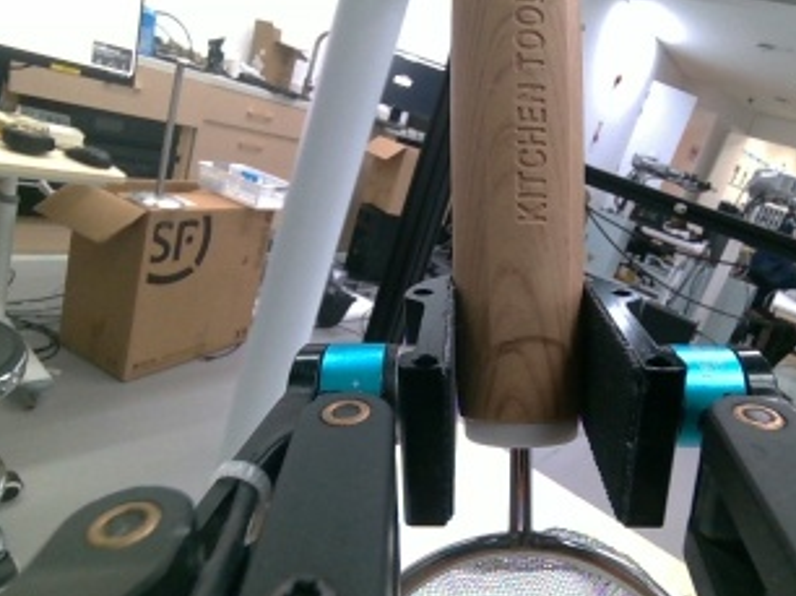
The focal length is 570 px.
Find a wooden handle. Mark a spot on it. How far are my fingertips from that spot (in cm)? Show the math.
Where the fingertips would meet: at (511, 339), depth ≈ 11.4 cm
Wooden handle: at (518, 186), depth ≈ 9.8 cm
Ahead = object depth − fingertip depth = 9.8 − 11.4 = -1.6 cm
Right of the fingertips ≈ 0.0 cm
Down from the fingertips ≈ -2.7 cm
Total distance = √(ahead² + right² + down²) = √((-1.6)² + 0.0² + (-2.7)²) = 3.1 cm
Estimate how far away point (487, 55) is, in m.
0.096
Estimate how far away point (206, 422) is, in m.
1.584
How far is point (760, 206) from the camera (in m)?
2.927
